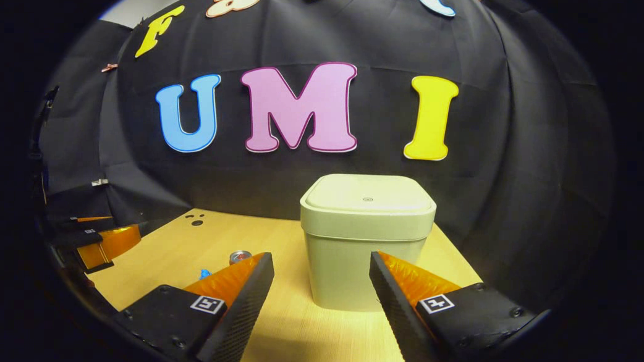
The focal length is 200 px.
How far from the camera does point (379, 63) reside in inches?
17.99

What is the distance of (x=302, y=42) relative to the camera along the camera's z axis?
448 mm

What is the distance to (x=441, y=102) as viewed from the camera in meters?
0.476

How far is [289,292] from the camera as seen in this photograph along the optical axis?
1.269ft

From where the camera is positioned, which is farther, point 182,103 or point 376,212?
point 182,103

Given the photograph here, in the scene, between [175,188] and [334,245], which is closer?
[334,245]

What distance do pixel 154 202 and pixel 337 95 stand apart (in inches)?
38.83

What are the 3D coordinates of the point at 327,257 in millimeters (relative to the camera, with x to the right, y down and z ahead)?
(9, 126, 271)

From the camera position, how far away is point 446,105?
47.7 centimetres

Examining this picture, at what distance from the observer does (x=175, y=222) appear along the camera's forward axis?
2.291 ft

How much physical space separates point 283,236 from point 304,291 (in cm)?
28.2

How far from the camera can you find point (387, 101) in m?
0.505

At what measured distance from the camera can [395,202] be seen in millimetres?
264

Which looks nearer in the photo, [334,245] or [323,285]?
[334,245]

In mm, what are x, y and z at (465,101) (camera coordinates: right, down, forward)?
(460, -282, 463)

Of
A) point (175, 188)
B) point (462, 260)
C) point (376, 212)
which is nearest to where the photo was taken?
point (376, 212)

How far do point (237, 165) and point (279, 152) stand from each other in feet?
0.541

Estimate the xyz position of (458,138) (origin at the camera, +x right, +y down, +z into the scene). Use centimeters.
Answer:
(44.7, -15.0, 52.3)

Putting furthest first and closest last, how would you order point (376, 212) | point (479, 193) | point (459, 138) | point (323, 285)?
1. point (479, 193)
2. point (459, 138)
3. point (323, 285)
4. point (376, 212)

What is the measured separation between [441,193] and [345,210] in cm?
53.3

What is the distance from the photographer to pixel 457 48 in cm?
38.3

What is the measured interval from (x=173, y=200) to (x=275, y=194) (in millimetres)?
565

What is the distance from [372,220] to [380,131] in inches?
15.36
